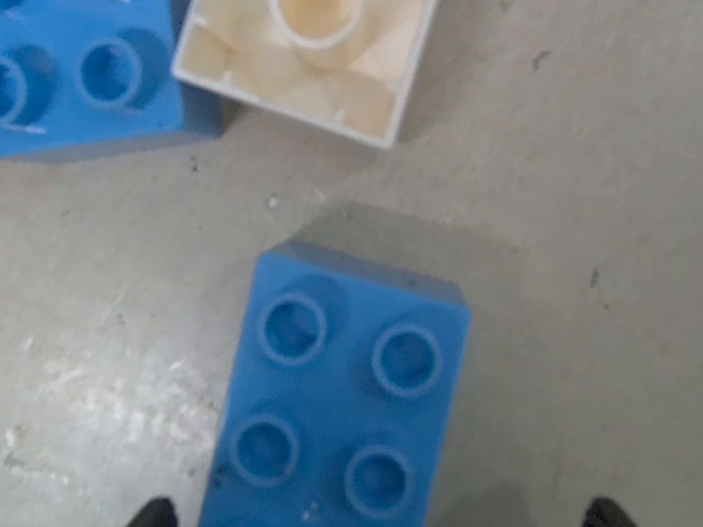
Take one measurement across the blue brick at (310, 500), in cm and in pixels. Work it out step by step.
Actual size ≈ 2.9 cm
Opposite edges: (211, 477), (422, 526)
Apparent size = √((422 − 211)² + (526 − 477)²) = 217 px
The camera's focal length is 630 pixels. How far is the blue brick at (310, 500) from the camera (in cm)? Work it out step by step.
Distance from the camera = focal length × actual size ÷ apparent size = 630 × 2.9 ÷ 217 = 8.4 cm
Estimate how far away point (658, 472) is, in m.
0.107
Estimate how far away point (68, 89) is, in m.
0.091
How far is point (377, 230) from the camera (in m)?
0.108
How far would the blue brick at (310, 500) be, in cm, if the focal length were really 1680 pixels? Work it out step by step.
Distance from the camera = focal length × actual size ÷ apparent size = 1680 × 2.9 ÷ 217 = 22.5 cm
